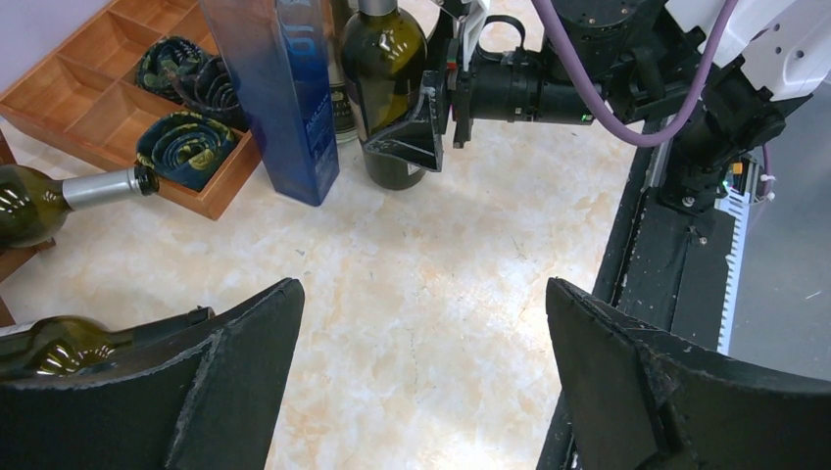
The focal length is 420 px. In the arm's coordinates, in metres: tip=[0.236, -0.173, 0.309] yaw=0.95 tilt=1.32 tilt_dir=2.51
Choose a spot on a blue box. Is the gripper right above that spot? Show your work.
Blue box: at (267, 31)
Going straight down, the gripper lands at: (412, 385)
Gap right in the picture ≈ -0.101 m
Gap up in the picture ≈ 0.191 m
Picture right, in the arm's axes = (cos(yaw), sin(yaw)) = (cos(0.95), sin(0.95)) = (0.582, 0.813)
Picture up, in the arm's axes = (-sin(yaw), cos(yaw)) = (-0.813, 0.582)
Move = gap right × picture right + gap up × picture up = -0.101 × (0.582, 0.813) + 0.191 × (-0.813, 0.582) = (-0.214, 0.029) m
Goal = tip + move = (0.236, -0.173) + (-0.214, 0.029) = (0.022, -0.144) m
Distance to move = √((-0.214)² + 0.029²) = 0.216 m
Lined up (within 0.02 m)? 0.216 ≥ 0.02, so no
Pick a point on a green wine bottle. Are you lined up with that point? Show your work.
Green wine bottle: at (59, 345)
Going straight down, the gripper lands at: (412, 385)
Gap right in the picture ≈ -0.262 m
Gap up in the picture ≈ 0.013 m
Picture right, in the arm's axes = (cos(yaw), sin(yaw)) = (cos(0.95), sin(0.95)) = (0.582, 0.813)
Picture up, in the arm's axes = (-sin(yaw), cos(yaw)) = (-0.813, 0.582)
Move = gap right × picture right + gap up × picture up = -0.262 × (0.582, 0.813) + 0.013 × (-0.813, 0.582) = (-0.163, -0.205) m
Goal = tip + move = (0.236, -0.173) + (-0.163, -0.205) = (0.073, -0.378) m
Distance to move = √((-0.163)² + (-0.205)²) = 0.262 m
Lined up (within 0.02 m)? 0.262 ≥ 0.02, so no
